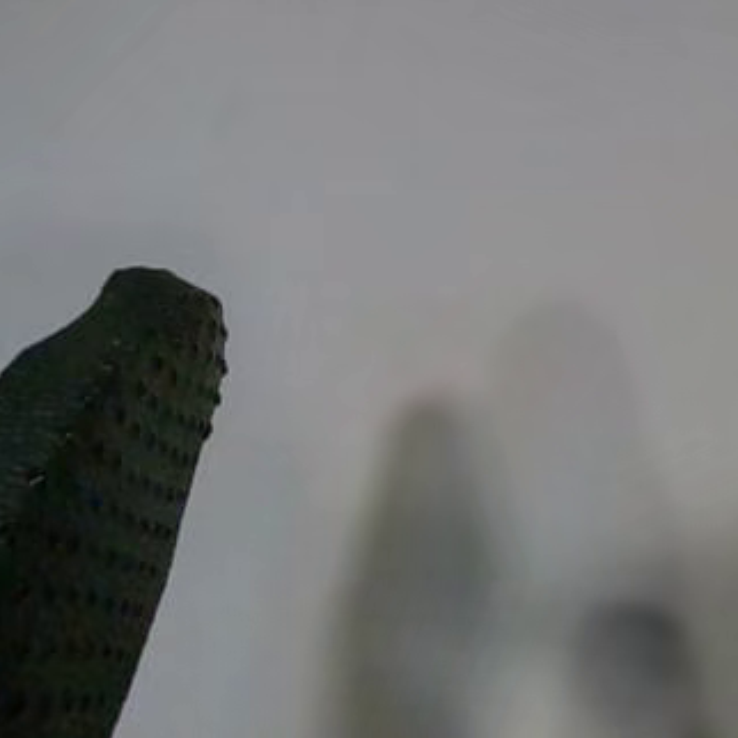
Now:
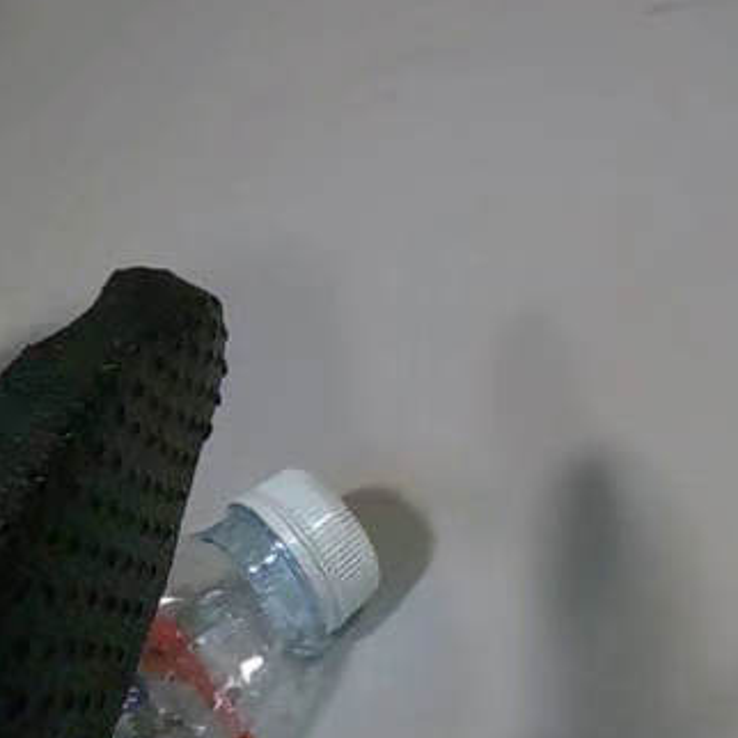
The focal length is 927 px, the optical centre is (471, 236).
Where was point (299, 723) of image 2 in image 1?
out of view
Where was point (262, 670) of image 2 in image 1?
out of view
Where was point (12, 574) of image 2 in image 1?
on the gripper
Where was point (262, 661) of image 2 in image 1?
out of view
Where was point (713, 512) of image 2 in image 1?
[453, 391]
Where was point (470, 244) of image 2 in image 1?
[228, 134]
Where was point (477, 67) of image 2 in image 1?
out of view
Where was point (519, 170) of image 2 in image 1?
[290, 63]
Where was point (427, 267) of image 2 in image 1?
[177, 157]
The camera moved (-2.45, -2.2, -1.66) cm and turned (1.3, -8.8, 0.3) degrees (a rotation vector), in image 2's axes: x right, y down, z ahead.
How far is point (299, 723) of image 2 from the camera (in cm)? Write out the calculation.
Match in image 1: out of view, so can't triangulate
Depth by eye ≈ 16.4 cm
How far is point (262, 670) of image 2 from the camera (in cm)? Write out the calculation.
Match in image 1: out of view, so can't triangulate
Depth by eye ≈ 17.2 cm
